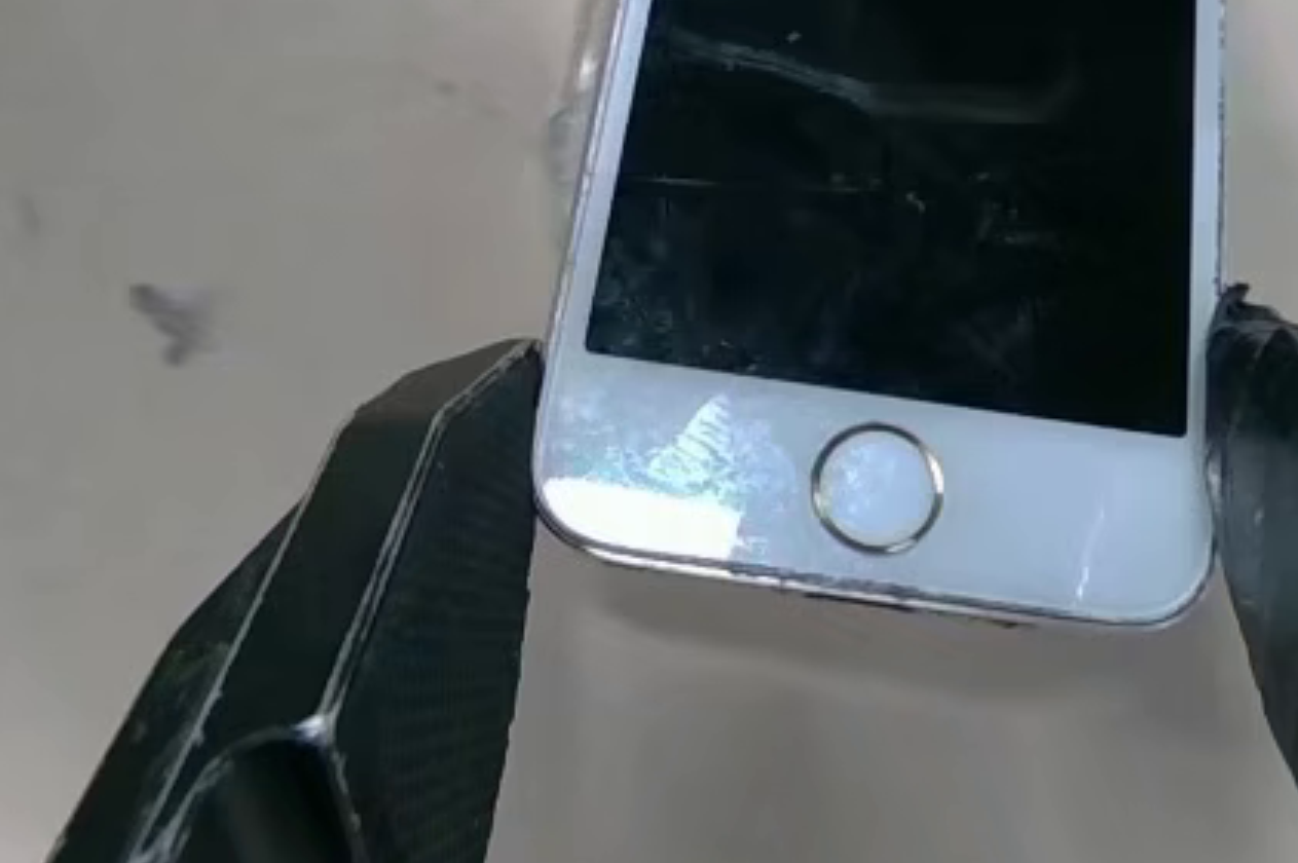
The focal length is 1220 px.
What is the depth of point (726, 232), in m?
0.099
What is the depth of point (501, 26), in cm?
11.9
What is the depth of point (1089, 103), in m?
0.105
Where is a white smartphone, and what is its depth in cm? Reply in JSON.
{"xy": [889, 288], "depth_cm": 10.0}
